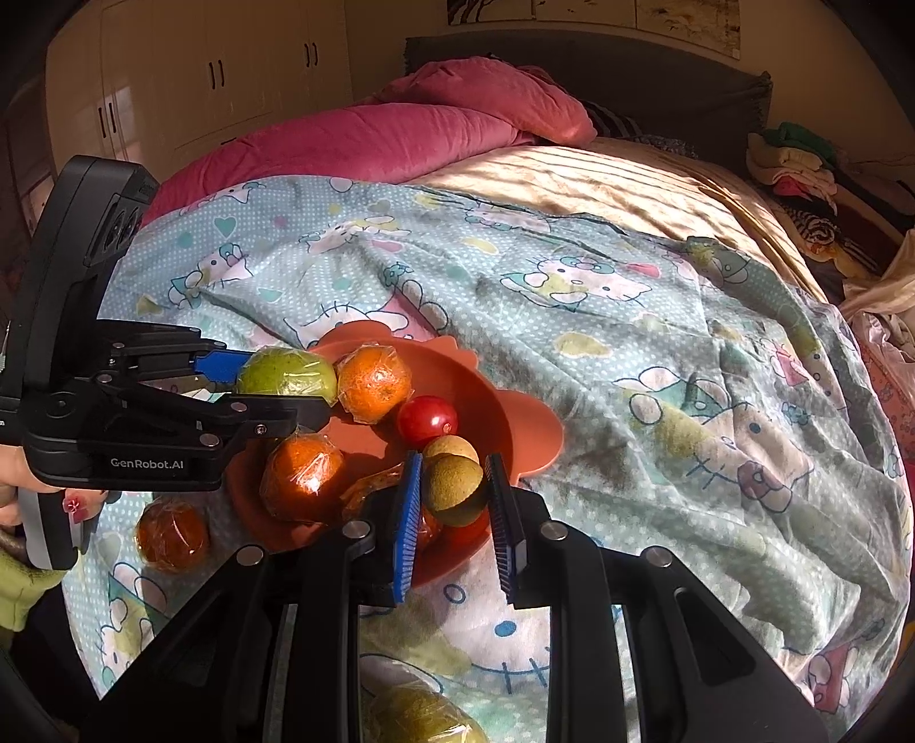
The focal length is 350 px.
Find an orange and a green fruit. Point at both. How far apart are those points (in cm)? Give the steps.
Orange: pixel (373, 378), depth ≈ 17.1 cm
Green fruit: pixel (274, 370), depth ≈ 15.6 cm
Offset in the image plane ≈ 4.8 cm
Depth offset = 17.1 − 15.6 = 1.5 cm
Distance = √(offset in the image plane² + depth offset²) = √(4.8² + 1.5²) = 5.0 cm
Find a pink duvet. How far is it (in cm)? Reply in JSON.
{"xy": [449, 112], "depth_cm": 58.3}
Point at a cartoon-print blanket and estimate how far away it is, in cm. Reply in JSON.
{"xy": [729, 434], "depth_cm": 14.6}
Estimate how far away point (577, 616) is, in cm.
4.7
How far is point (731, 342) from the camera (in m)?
0.197
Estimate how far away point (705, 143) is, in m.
1.043
